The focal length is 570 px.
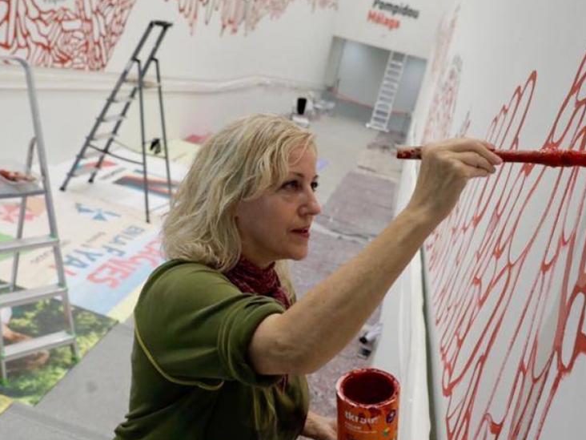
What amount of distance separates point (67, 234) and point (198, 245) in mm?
3702

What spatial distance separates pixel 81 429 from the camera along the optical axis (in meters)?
2.59

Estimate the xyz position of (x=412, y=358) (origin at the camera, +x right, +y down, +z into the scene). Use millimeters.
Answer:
(406, 471, 1915)

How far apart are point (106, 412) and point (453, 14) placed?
5.46 metres

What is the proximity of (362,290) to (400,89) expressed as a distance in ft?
51.3

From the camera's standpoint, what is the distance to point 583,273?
834mm

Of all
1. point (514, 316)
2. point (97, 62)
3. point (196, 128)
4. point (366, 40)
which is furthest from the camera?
point (366, 40)

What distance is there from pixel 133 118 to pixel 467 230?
5.48m

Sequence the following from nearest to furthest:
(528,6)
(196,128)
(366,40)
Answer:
1. (528,6)
2. (196,128)
3. (366,40)

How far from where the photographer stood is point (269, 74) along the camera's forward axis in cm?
1107

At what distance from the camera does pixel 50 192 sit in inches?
120

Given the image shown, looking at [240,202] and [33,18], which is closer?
[240,202]

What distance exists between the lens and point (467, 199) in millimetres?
2099

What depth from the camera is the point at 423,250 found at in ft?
9.33

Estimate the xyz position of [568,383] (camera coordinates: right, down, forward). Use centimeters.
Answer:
(39, 23, 79)

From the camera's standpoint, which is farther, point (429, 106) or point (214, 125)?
point (214, 125)

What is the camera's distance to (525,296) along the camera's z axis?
3.58 feet

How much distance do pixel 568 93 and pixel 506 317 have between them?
18.8 inches

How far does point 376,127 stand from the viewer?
14.7m

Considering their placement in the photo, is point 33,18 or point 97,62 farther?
point 97,62

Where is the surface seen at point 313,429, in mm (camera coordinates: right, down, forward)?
(53, 546, 1472)

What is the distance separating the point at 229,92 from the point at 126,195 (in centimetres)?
418

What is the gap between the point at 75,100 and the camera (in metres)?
5.63
